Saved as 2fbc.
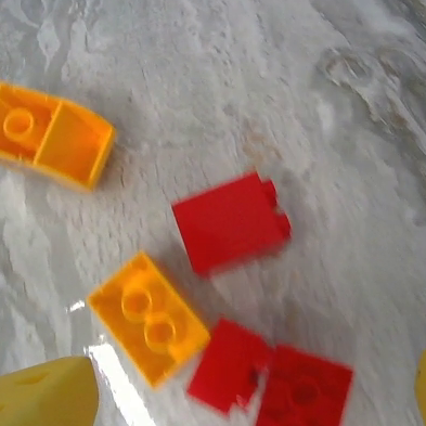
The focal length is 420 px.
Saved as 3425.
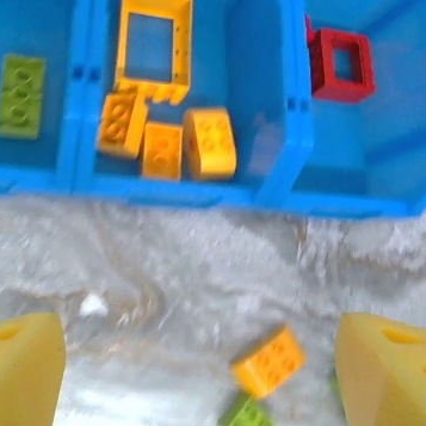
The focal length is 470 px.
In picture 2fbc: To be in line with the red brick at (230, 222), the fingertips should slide 9 mm to the left.
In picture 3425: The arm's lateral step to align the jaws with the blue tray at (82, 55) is 75 mm to the left.
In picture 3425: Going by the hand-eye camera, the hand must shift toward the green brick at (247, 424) down.
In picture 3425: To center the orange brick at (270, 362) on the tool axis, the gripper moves 59 mm to the right and 237 mm down.
